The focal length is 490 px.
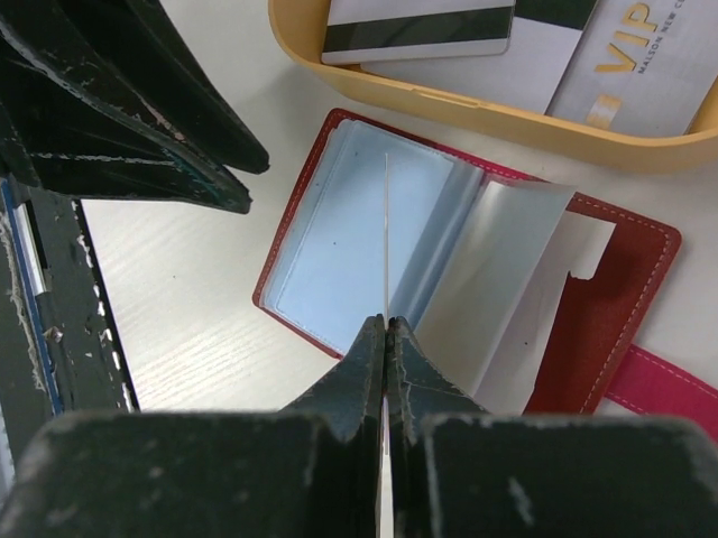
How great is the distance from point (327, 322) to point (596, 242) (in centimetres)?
11.5

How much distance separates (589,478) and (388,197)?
0.18 m

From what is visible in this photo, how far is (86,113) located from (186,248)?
10.6cm

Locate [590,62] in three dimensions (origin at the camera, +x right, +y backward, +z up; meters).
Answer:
(0.083, -0.168, 0.074)

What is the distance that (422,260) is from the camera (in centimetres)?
19.4

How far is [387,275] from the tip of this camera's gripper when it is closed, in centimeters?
5.4

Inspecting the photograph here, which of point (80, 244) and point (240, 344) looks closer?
point (240, 344)

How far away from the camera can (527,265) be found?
0.461ft

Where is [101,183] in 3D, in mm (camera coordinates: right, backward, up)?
(-104, -203, 35)

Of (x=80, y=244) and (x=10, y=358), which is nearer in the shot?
(x=80, y=244)

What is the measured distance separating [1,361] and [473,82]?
13.95 inches

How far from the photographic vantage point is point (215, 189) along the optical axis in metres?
0.20

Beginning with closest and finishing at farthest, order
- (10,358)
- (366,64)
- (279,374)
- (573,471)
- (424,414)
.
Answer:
(573,471), (424,414), (366,64), (279,374), (10,358)

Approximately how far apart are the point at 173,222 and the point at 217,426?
10.48 inches

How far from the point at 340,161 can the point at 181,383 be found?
0.15m

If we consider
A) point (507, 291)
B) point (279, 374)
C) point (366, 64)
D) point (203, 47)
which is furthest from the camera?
point (203, 47)

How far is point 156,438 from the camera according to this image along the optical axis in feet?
0.11

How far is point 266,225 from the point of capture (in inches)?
9.76

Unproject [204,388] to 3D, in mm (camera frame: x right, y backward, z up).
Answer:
(-80, -259, -63)

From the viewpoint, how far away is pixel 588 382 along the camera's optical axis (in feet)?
0.55

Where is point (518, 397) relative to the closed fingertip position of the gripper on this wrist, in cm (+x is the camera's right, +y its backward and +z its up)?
(4.4, -0.7, -2.5)

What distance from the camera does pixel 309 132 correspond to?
24.0 centimetres

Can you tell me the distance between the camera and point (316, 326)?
0.21 metres

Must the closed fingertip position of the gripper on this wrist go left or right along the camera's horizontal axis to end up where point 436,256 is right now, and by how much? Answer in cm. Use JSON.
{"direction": "right", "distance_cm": 2.3}

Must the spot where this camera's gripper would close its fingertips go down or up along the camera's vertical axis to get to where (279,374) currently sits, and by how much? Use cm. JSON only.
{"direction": "down", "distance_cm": 3.4}

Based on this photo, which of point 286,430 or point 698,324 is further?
point 698,324

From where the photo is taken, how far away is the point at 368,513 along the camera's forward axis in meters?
0.06
